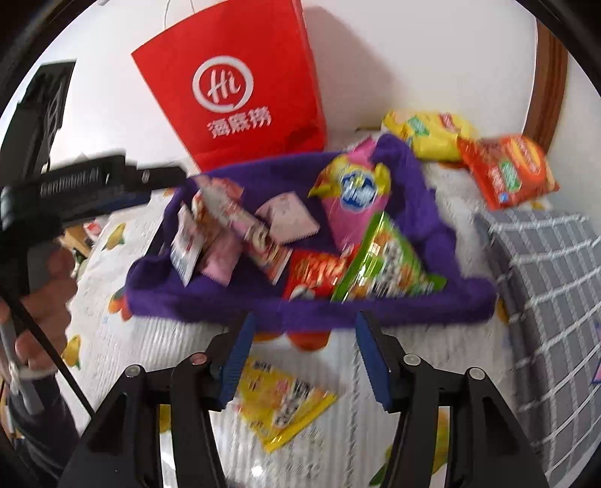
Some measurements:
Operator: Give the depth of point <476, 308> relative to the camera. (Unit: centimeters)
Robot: It's roughly 14.9 cm from the lens.
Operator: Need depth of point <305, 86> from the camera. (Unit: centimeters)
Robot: 23.3 cm.
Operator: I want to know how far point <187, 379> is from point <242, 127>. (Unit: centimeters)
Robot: I get 32.1 cm.
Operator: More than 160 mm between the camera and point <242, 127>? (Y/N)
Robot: Y.
